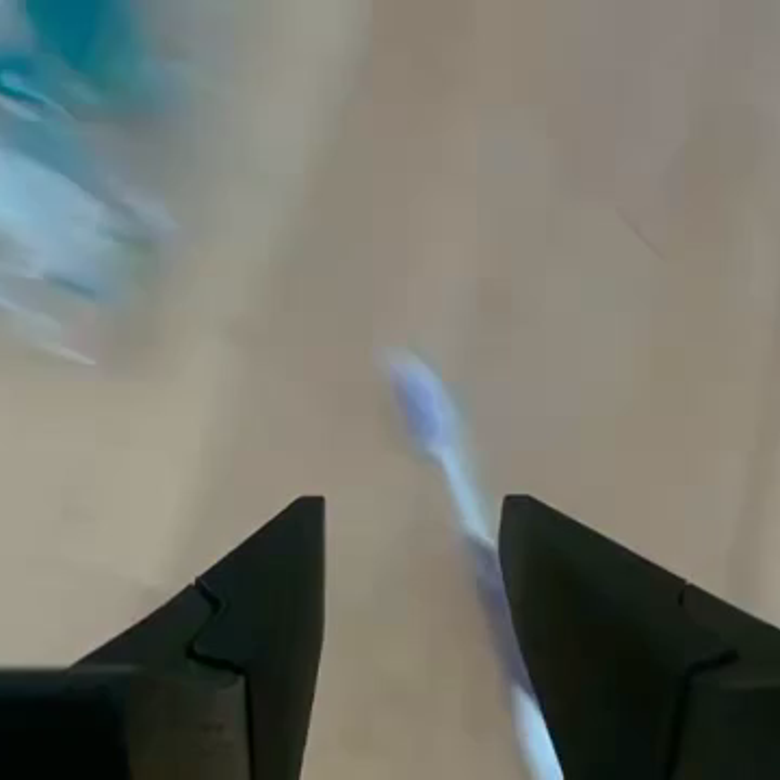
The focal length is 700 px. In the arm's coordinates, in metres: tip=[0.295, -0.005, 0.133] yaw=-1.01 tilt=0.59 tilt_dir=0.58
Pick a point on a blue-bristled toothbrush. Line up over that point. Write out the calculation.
Blue-bristled toothbrush: at (427, 404)
Going straight down, the gripper lands at: (379, 547)
Gap right in the picture: about 0.018 m
Gap up in the picture: about 0.051 m
Picture right, in the arm's axes = (cos(yaw), sin(yaw)) = (cos(-1.01), sin(-1.01)) = (0.532, -0.847)
Picture up, in the arm's axes = (-sin(yaw), cos(yaw)) = (0.847, 0.532)
Move = gap right * picture right + gap up * picture up = 0.018 * (0.532, -0.847) + 0.051 * (0.847, 0.532) = (0.053, 0.012) m
Goal = tip + move = (0.295, -0.005) + (0.053, 0.012) = (0.348, 0.007) m
Distance to move = sqrt(0.053^2 + 0.012^2) = 0.054 m
Lined up to begin with (within 0.02 m)? 0.054 >= 0.02, so no
